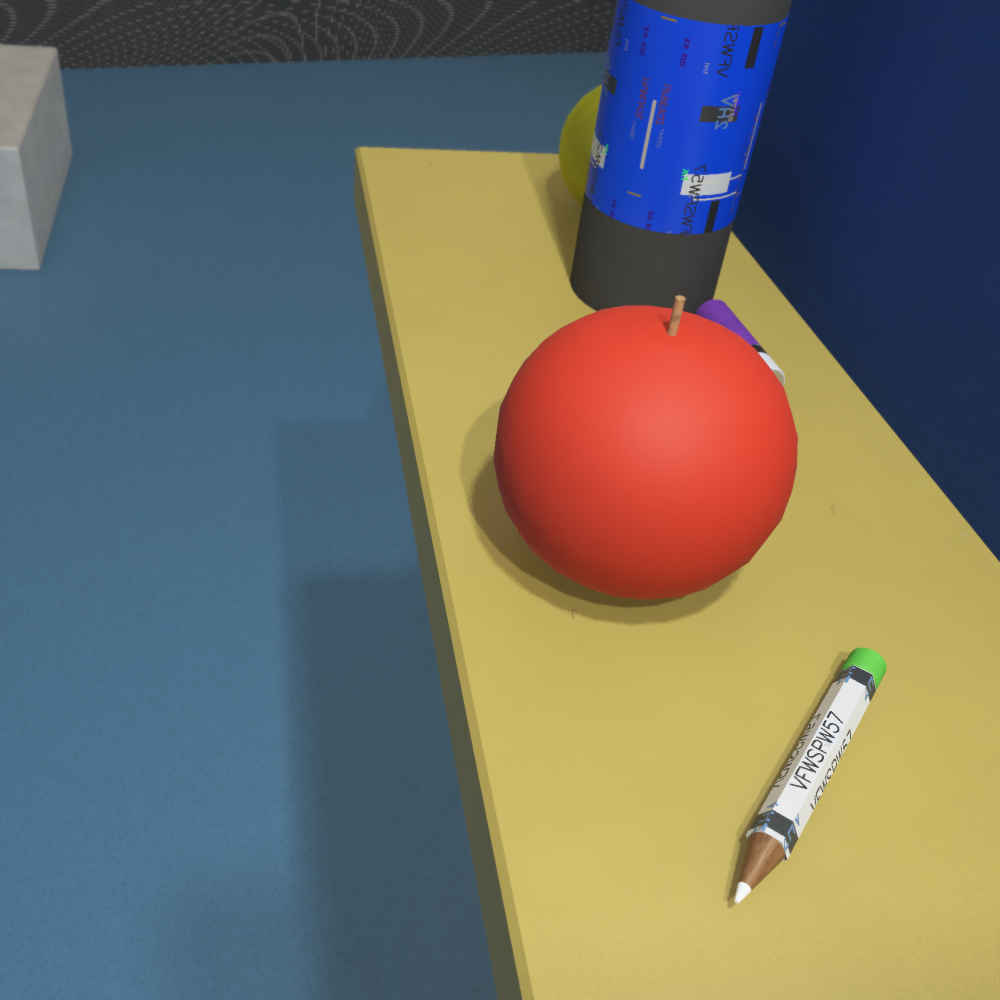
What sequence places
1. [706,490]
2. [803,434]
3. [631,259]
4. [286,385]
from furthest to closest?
[286,385], [631,259], [803,434], [706,490]

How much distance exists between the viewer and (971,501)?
35.2 centimetres

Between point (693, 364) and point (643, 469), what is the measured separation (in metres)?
0.031

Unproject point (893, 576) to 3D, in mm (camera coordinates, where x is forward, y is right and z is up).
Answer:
(330, 120, -23)

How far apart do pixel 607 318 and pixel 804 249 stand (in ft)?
0.644

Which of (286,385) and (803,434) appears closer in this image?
(803,434)

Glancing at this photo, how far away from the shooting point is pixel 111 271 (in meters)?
2.109

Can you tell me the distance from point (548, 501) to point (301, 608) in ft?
4.089

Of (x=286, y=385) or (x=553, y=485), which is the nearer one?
(x=553, y=485)

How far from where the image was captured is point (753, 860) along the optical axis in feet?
0.784

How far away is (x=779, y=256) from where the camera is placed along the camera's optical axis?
0.466 m

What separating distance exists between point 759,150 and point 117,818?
1035 millimetres

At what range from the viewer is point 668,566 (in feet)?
0.892

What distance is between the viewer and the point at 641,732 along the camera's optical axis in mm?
273

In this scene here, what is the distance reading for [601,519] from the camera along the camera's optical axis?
10.49 inches

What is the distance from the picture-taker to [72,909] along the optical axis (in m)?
1.117

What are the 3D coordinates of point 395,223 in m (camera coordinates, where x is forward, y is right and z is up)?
(0.476, -0.046, 0.121)

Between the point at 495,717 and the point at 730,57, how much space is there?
23.8cm

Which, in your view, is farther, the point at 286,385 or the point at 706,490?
the point at 286,385

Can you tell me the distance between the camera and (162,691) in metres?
1.344

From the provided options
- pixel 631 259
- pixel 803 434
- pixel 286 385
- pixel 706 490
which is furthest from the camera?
pixel 286 385

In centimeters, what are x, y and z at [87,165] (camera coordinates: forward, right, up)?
(245.7, -93.4, 75.7)

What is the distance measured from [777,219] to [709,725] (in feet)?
0.877
